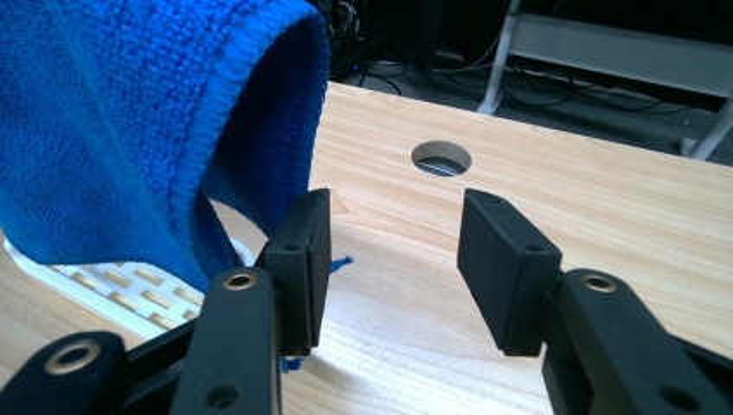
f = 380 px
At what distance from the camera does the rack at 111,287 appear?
Around 21.1 cm.

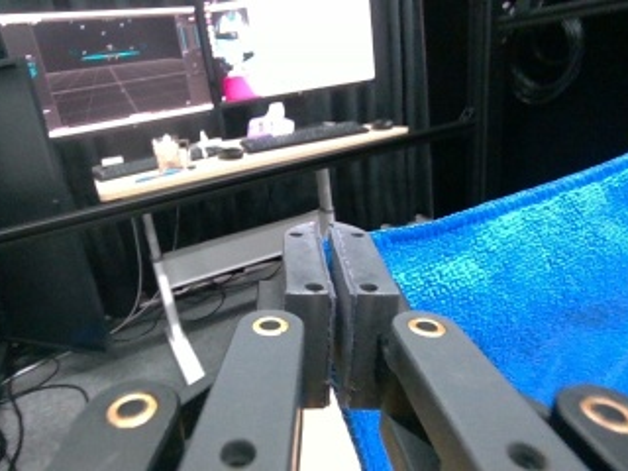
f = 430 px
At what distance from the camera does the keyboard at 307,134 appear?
Around 145.9 cm.

